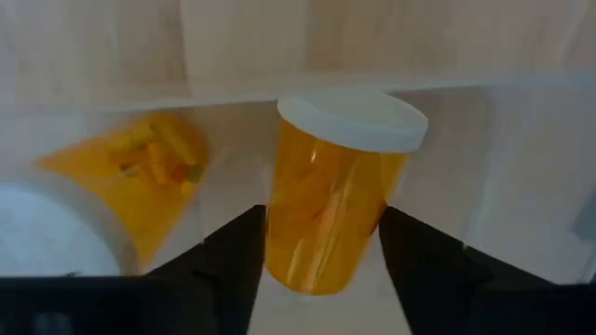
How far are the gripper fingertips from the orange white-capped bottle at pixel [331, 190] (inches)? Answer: 1.0in from the fingertips.
